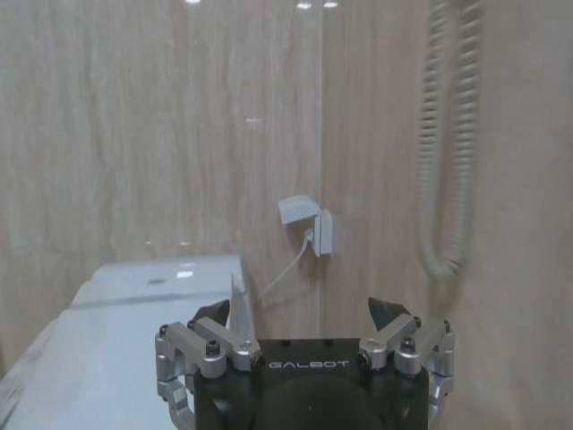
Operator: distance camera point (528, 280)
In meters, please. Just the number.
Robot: 0.288
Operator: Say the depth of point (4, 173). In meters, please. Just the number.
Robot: 0.877
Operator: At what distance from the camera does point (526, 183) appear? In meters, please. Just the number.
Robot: 0.288
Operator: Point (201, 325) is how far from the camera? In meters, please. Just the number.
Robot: 0.158
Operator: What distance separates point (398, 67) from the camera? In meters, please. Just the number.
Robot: 0.520
